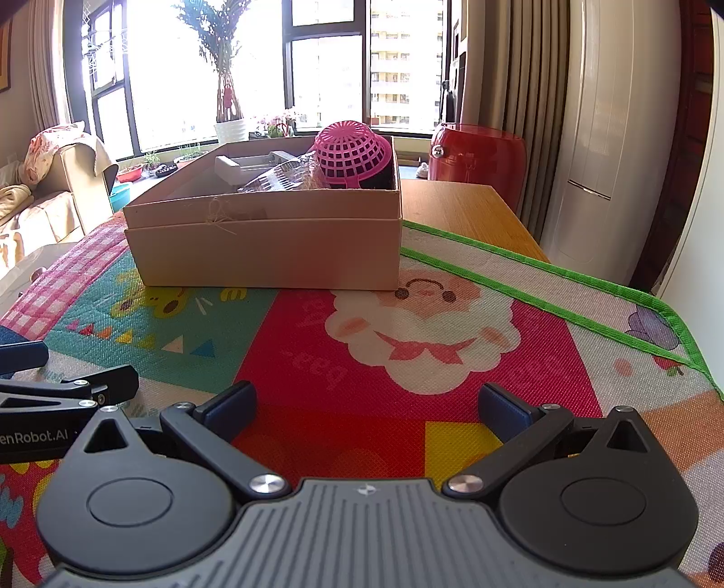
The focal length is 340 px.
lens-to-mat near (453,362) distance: 0.170 m
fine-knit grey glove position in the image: Not found
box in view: Yes
